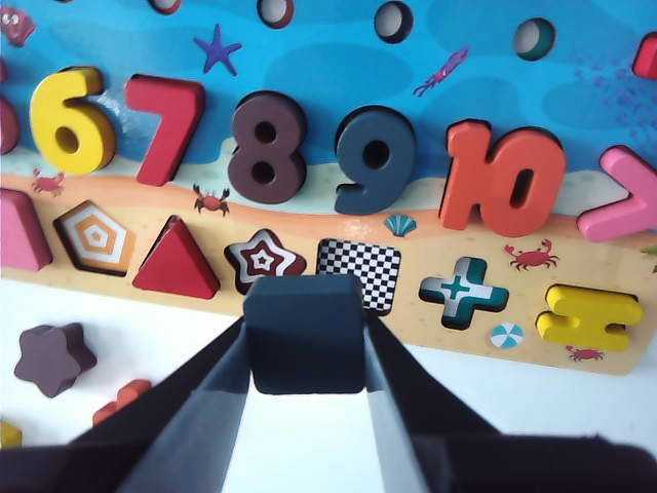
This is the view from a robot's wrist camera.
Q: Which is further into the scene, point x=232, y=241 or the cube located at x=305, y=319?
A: point x=232, y=241
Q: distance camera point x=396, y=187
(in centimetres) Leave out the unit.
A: 16.7
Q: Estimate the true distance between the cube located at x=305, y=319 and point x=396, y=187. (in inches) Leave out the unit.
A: 2.9
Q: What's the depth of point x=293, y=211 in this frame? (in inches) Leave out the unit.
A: 7.3
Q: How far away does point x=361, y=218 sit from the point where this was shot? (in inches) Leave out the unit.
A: 7.2
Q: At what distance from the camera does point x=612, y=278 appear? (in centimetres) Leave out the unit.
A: 18.2
